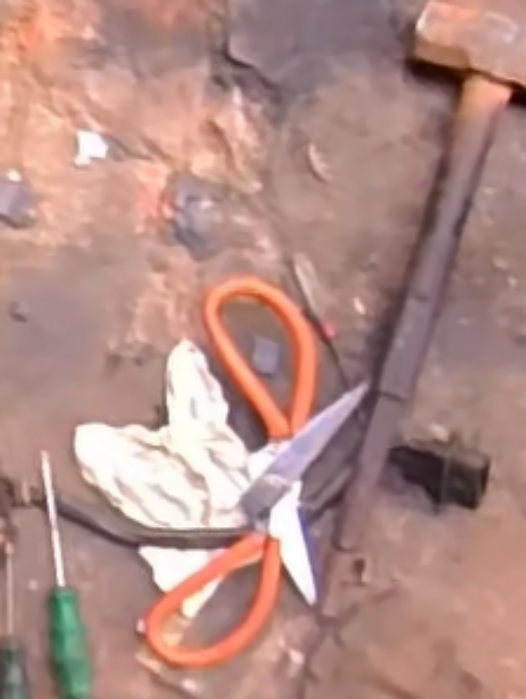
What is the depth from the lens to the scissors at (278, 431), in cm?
75.9
